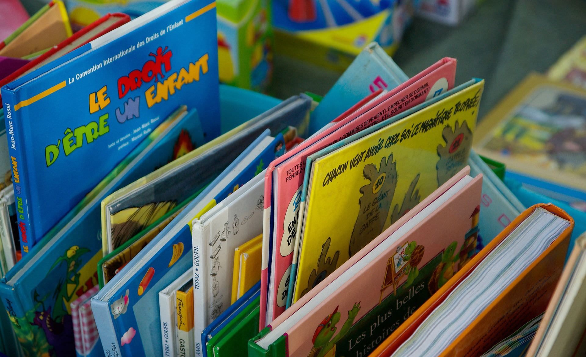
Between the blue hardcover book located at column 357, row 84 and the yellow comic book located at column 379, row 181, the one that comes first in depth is the yellow comic book.
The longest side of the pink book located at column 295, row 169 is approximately 27.2 cm.
